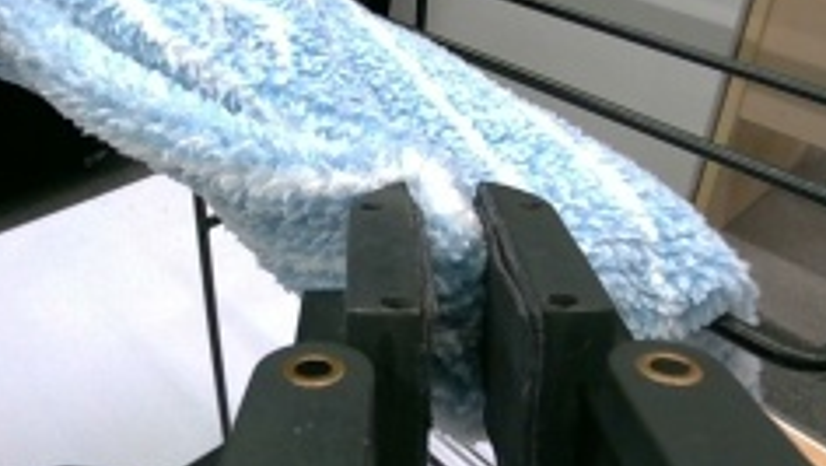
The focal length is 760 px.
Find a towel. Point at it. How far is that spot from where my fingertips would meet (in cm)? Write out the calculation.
Where the fingertips would meet: at (436, 243), depth ≈ 11.2 cm
Towel: at (232, 71), depth ≈ 14.4 cm
Ahead = object depth − fingertip depth = 14.4 − 11.2 = 3.2 cm
Right of the fingertips ≈ -3.6 cm
Down from the fingertips ≈ -3.1 cm
Straight-line distance = √(ahead² + right² + down²) = √(3.2² + (-3.6)² + (-3.1)²) = 5.7 cm
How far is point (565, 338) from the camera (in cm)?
7.6
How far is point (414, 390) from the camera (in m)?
0.077
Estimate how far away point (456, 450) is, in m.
0.423
